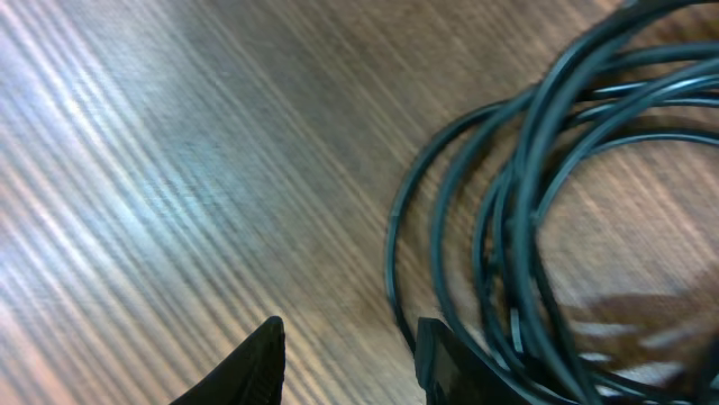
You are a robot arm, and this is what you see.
<question>From this vantage point, how far off is pixel (654, 374)? Reply in plain English.</question>
<answer>Measured from the camera, pixel (654, 374) is 0.103 m away.</answer>
<question>Determine the distance from pixel (185, 197) to pixel (646, 156). Reply in plain English.</question>
<answer>Measured point to point, pixel (185, 197) and pixel (646, 156) are 0.138 m apart.</answer>
<question>How far into the scene is pixel (646, 156), counting from the camera? Reply in plain English.</question>
<answer>The distance from the camera to pixel (646, 156) comes out to 0.097 m.</answer>
<question>Give me the range from the camera to pixel (173, 136). Reply in plain English.</question>
<answer>In camera coordinates, pixel (173, 136) has a depth of 0.121 m.</answer>
<question>I want to know how far pixel (226, 183) is from the camera. Reply in plain English.</question>
<answer>Measured from the camera, pixel (226, 183) is 0.119 m away.</answer>
<question>How far from pixel (129, 315) is pixel (149, 149)? Reply in plain English.</question>
<answer>The distance from pixel (149, 149) to pixel (129, 315) is 0.061 m.</answer>
